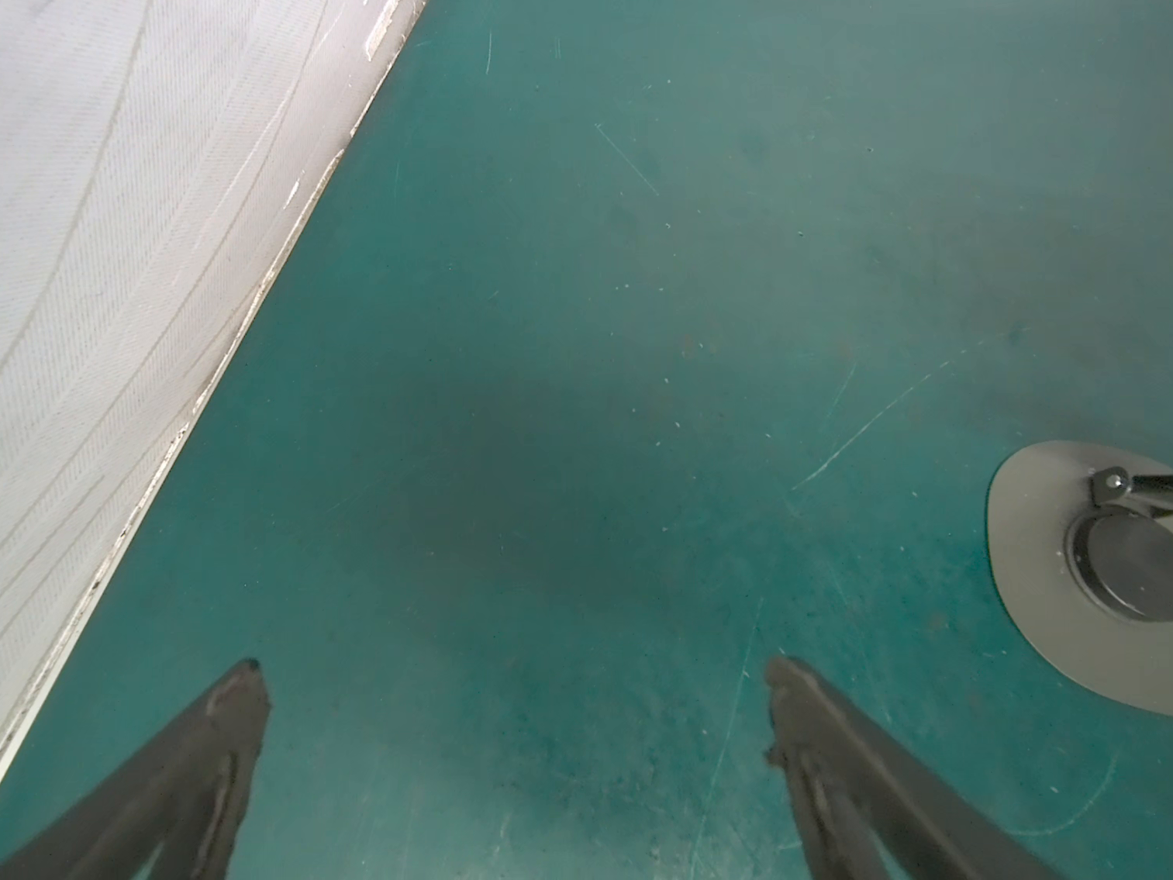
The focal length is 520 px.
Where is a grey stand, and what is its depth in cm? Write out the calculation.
Position in the image: (1126, 594)
Edge pixels: (1128, 452), (1128, 703)
Size in the image = 703 - 452 = 251 px
True size ≈ 8.3 cm
Depth = focal length · true size / size in the image = 520 · 8.3 / 251 = 17.2 cm
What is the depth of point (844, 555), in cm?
18.9
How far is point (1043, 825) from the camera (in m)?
0.157
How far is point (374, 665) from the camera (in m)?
0.188
